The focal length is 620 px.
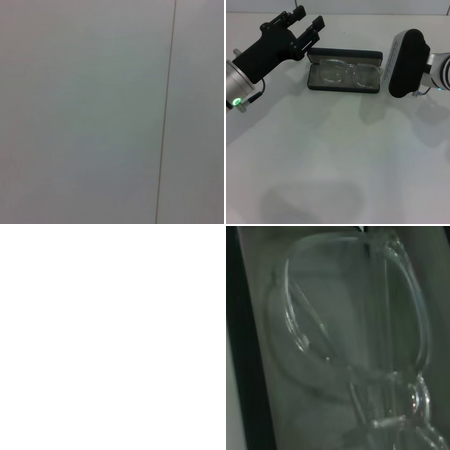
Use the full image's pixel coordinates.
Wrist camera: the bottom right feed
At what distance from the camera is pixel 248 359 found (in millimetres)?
235

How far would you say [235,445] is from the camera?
0.729 ft

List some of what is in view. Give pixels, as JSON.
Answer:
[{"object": "glasses", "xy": [370, 402]}]

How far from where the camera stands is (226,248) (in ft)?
0.84

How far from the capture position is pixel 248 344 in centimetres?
23.8

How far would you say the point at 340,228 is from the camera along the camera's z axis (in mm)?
306
